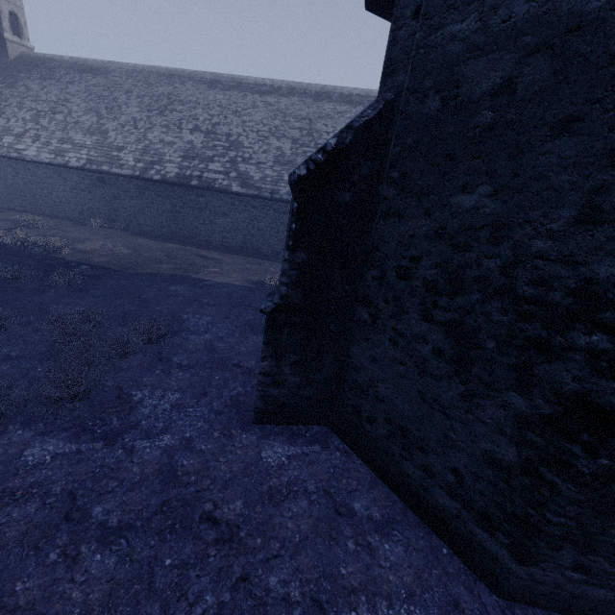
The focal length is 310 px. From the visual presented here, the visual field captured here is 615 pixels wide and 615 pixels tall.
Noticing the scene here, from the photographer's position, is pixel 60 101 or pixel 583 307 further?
pixel 60 101

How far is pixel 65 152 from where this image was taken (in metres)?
16.6

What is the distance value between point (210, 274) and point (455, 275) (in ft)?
34.2

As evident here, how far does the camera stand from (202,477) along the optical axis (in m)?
4.38

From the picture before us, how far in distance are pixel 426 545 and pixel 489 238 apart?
151 inches

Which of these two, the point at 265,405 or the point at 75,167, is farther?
the point at 75,167

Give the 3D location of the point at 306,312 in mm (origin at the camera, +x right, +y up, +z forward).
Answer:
(-22, -79, 4625)

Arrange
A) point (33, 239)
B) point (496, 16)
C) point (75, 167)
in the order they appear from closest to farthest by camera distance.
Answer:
point (496, 16), point (33, 239), point (75, 167)

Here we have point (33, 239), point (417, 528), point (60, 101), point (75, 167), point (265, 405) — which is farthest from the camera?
point (60, 101)

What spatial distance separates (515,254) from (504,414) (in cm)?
163

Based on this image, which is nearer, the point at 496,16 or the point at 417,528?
the point at 496,16

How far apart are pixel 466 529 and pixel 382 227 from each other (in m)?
3.84

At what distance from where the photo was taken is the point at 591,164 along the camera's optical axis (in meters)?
2.39

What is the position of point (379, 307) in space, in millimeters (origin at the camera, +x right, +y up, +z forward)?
(986, -7, 4234)

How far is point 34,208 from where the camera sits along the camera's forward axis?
1777 centimetres

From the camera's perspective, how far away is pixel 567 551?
3.07 metres

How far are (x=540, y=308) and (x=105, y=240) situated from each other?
16839mm

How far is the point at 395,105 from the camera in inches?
142

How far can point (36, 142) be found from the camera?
1703 cm

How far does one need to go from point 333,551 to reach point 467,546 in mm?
1616

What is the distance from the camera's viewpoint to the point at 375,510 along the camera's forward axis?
14.0 feet

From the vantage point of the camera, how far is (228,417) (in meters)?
5.46

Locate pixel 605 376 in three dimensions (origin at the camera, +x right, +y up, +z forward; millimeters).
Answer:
(2433, -560, 2508)
